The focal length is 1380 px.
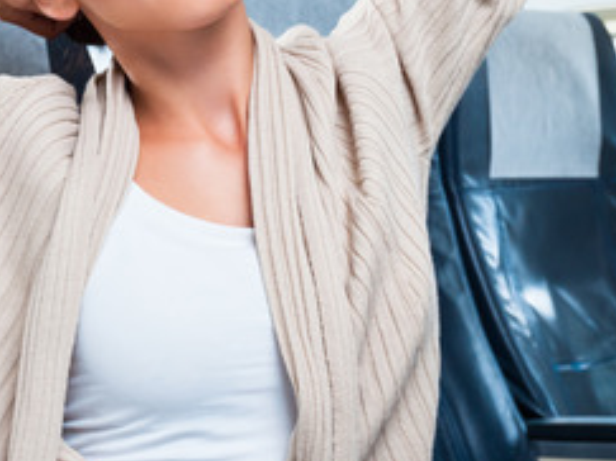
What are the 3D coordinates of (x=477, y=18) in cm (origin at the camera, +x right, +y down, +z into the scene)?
(20, -24, 157)

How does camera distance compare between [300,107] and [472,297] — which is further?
[472,297]

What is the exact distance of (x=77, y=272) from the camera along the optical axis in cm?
129

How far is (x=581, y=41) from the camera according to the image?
9.63ft

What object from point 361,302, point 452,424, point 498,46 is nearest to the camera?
point 361,302

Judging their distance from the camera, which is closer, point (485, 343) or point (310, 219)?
point (310, 219)

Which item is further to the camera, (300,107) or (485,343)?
(485,343)

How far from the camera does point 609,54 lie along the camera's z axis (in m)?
2.99

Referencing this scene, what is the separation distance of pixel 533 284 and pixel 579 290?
0.17 meters

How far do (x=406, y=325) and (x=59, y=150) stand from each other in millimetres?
387

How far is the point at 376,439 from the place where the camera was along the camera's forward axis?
1397 millimetres

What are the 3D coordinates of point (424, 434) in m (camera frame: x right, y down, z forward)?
(0.12, 0.21, 1.43)

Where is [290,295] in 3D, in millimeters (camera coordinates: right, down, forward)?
(-17, 61, 1323)

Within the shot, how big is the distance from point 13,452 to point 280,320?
27 cm

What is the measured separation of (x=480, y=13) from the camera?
1.57 m

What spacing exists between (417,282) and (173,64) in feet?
1.10

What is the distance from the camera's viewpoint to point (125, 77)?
4.82 feet

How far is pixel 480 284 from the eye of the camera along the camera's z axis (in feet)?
8.30

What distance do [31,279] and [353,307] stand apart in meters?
0.31

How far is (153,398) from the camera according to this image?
1.33 metres

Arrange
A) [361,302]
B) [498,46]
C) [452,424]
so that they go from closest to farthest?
1. [361,302]
2. [452,424]
3. [498,46]

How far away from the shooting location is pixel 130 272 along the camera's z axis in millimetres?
1332

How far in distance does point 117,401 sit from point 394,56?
50cm
